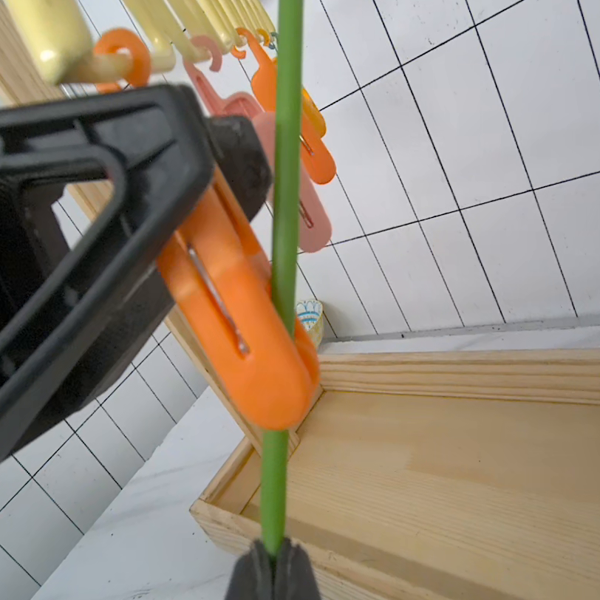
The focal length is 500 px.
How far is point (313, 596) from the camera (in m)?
0.079
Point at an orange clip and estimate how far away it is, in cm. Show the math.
Position in the image: (234, 312)
Edge pixels: (193, 331), (269, 291)
Apparent span = √((269 - 193)² + (331 - 291)²) = 86 px
True span ≈ 1.5 cm
Distance from the camera = focal length × true span / apparent span = 500 × 1.5 / 86 = 8.7 cm
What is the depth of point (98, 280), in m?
0.081
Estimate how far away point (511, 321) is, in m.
0.591
